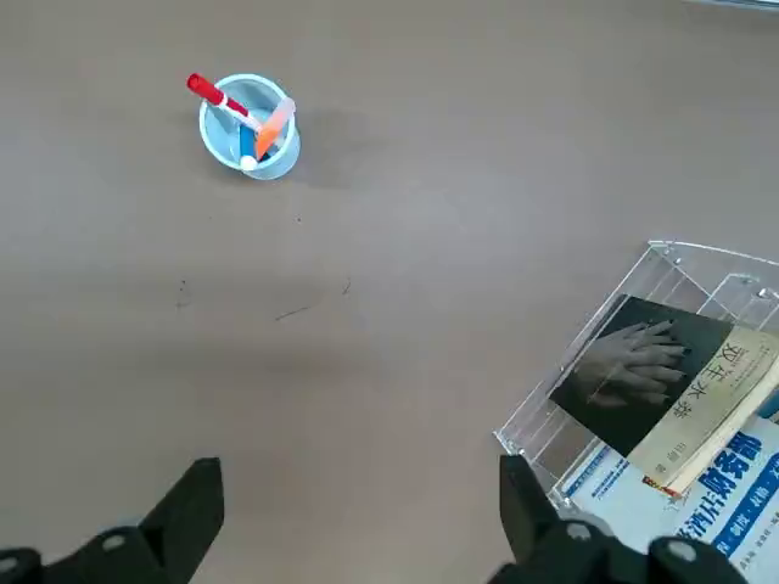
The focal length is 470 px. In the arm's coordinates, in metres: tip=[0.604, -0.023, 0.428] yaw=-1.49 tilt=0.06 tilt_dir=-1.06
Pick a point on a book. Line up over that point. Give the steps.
Book: pixel (635, 366)
Where the gripper would land: (365, 308)
Error right in the image: about 0.288 m
Error up in the image: about -0.058 m
Image right, in the arm's axes = (cos(yaw), sin(yaw)) = (cos(-1.49), sin(-1.49)) = (0.081, -0.997)
Image up, in the arm's axes = (-sin(yaw), cos(yaw)) = (0.997, 0.081)
Move = error right * image right + error up * image up = 0.288 * (0.081, -0.997) + (-0.058) * (0.997, 0.081) = (-0.034, -0.292) m
Target = tip + move = (0.604, -0.023) + (-0.034, -0.292) = (0.570, -0.315) m
Length of the move = sqrt((-0.034)^2 + (-0.292)^2) = 0.294 m
Already lined up (within 0.02 m)? 0.294 >= 0.02, so no
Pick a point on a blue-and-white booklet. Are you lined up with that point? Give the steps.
Blue-and-white booklet: pixel (718, 488)
Where the gripper would land: (365, 308)
Error right in the image: about 0.299 m
Error up in the image: about -0.138 m
Image right, in the arm's axes = (cos(yaw), sin(yaw)) = (cos(-1.49), sin(-1.49)) = (0.081, -0.997)
Image up, in the arm's axes = (-sin(yaw), cos(yaw)) = (0.997, 0.081)
Move = error right * image right + error up * image up = 0.299 * (0.081, -0.997) + (-0.138) * (0.997, 0.081) = (-0.113, -0.309) m
Target = tip + move = (0.604, -0.023) + (-0.113, -0.309) = (0.491, -0.332) m
Length of the move = sqrt((-0.113)^2 + (-0.309)^2) = 0.329 m
Lined up (within 0.02 m)? 0.329 >= 0.02, so no
